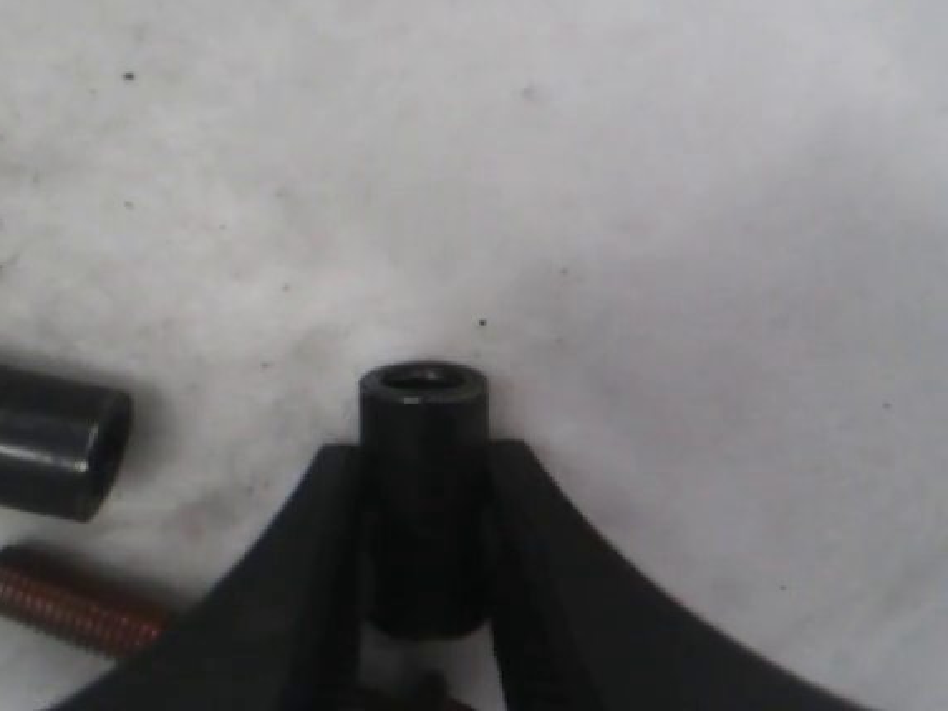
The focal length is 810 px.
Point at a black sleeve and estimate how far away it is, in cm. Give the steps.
Position in the image: (421, 486)
Edge pixels: (422, 361), (428, 638)
Size in the image = sqrt((428 - 422)^2 + (638 - 361)^2) = 277 px
Physical size: about 3.6 cm
Distance = focal length * physical size / size in the image = 810 * 3.6 / 277 = 10.5 cm
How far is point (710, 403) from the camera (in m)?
0.125
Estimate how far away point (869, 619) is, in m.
0.132
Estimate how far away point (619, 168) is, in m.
0.118
